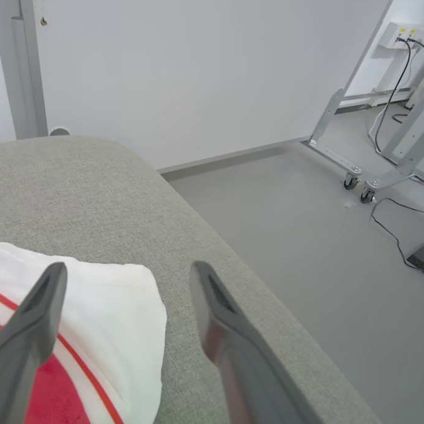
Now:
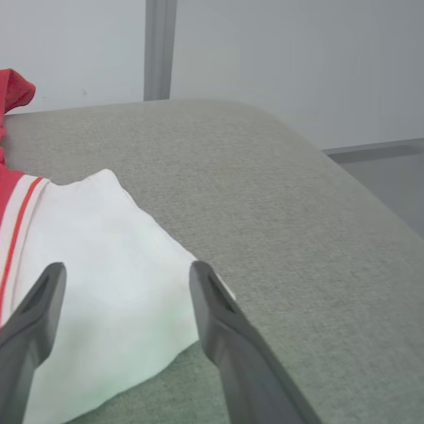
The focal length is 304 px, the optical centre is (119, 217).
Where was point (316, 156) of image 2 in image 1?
[152, 196]
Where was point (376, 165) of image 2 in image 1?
[248, 166]
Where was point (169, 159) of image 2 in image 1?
[9, 216]
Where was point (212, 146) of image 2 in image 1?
[57, 196]
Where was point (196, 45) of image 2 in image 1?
[65, 75]
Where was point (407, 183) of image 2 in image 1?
[273, 181]
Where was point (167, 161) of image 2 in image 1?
[6, 220]
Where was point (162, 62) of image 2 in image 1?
[32, 92]
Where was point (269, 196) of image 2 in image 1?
[100, 247]
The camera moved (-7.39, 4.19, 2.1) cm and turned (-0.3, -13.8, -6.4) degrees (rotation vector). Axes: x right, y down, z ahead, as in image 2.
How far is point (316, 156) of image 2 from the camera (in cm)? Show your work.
Match in image 1: (152, 196)
Lens distortion: small
Without the rotation = (152, 196) rotated by (0.3, 13.8, 6.4) degrees = (232, 201)
Disparity in x = 232 - 316 = -84 px
Pixels from centre = 232 - 119 = 113 px
Depth = (focal length · move right - pixels from centre · move ahead) / disparity = (304 · (-7.39) - 113 · 2.1) / (-84) = (-2246.56 - 237.3) / (-84) = -2483.86 / (-84) = 29.6 cm
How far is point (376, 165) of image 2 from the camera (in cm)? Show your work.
Match in image 1: (248, 166)
Lens distortion: too large to triangulate
Depth ≈ 92.7 cm
